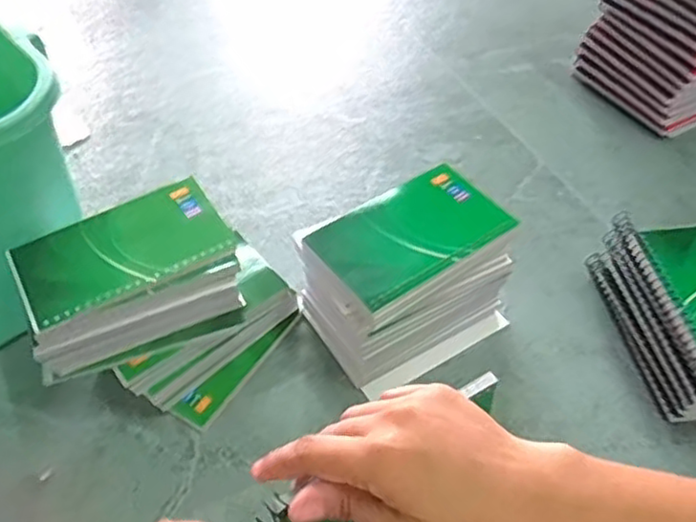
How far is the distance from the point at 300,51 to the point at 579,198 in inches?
14.70

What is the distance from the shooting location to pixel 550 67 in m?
0.764

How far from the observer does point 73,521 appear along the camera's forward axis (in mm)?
434

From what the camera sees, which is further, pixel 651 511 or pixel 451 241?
pixel 451 241

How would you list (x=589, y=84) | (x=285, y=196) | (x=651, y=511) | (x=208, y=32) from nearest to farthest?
(x=651, y=511) → (x=285, y=196) → (x=589, y=84) → (x=208, y=32)

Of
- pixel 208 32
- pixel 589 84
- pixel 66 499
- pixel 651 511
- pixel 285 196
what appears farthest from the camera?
pixel 208 32

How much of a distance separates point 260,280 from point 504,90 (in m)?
0.396

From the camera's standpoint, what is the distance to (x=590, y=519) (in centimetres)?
28.6

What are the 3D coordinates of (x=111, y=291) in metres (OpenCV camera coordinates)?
(-0.147, 0.019, 0.422)

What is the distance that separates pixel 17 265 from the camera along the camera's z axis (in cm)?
44.7

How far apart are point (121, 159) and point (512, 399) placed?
439mm

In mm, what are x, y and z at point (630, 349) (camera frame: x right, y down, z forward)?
(214, 67, 515)

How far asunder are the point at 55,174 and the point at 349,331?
0.786ft

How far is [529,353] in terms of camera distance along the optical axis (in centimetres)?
52.6

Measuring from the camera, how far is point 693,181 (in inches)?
25.25

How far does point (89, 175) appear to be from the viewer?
661 mm

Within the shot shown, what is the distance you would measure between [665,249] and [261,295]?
0.972 ft

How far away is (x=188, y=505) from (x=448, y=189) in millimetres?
281

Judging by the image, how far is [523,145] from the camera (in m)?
0.673

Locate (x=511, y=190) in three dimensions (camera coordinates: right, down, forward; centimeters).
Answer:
(15.6, -6.7, 64.8)

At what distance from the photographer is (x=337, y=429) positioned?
320 mm

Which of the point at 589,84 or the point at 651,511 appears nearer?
the point at 651,511

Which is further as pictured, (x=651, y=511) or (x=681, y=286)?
(x=681, y=286)
